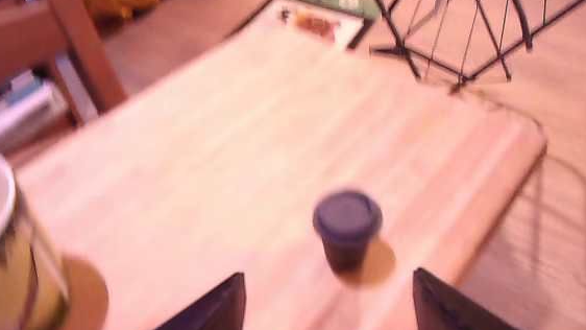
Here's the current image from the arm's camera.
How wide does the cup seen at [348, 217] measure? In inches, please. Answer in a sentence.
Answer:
The real width of the cup seen at [348, 217] is roughly 1.3 inches.
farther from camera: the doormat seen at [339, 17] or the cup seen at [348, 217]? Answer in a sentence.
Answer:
Comparing the doormat seen at [339, 17] with the cup seen at [348, 217], the object at greater depth is the doormat.
